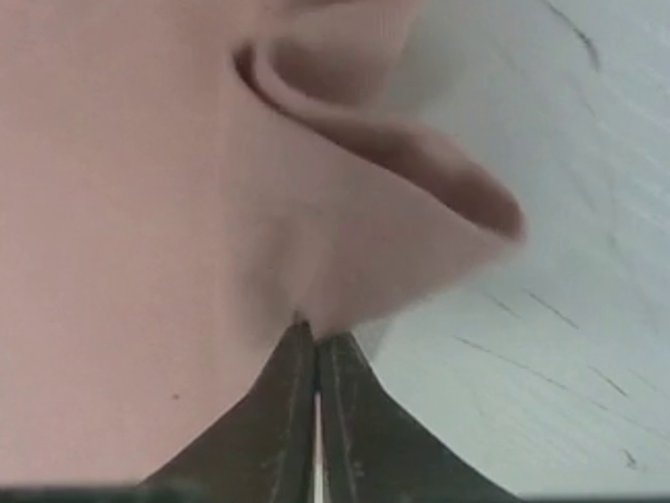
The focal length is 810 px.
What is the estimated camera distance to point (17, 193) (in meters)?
0.189

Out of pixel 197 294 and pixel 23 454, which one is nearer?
pixel 197 294

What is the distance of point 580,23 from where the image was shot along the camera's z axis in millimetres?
116

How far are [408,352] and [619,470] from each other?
5.1 cm

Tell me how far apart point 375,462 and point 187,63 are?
0.283 feet

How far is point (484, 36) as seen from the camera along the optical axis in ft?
0.402

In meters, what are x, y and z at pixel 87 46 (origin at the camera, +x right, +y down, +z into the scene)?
(-0.046, -0.038, 0.150)

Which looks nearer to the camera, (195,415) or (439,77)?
(439,77)

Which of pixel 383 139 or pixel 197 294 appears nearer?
pixel 383 139

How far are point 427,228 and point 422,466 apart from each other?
0.064 m

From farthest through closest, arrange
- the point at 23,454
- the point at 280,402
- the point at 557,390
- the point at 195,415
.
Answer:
the point at 23,454 → the point at 195,415 → the point at 557,390 → the point at 280,402

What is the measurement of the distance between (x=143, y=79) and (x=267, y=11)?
0.107 ft

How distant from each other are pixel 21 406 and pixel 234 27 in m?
0.175

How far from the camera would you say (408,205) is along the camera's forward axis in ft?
0.464

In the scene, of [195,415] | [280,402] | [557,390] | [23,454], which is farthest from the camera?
[23,454]

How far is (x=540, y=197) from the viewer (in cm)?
13.7

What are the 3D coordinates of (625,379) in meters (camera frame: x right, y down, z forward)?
(0.055, 0.024, 0.158)

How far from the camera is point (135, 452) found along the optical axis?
25.0 cm

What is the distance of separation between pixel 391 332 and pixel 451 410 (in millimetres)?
25

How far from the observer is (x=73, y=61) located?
154 millimetres

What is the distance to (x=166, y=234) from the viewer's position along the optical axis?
6.93 inches

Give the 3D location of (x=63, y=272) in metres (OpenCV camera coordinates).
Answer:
(-0.068, 0.005, 0.203)

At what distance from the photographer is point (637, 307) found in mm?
145
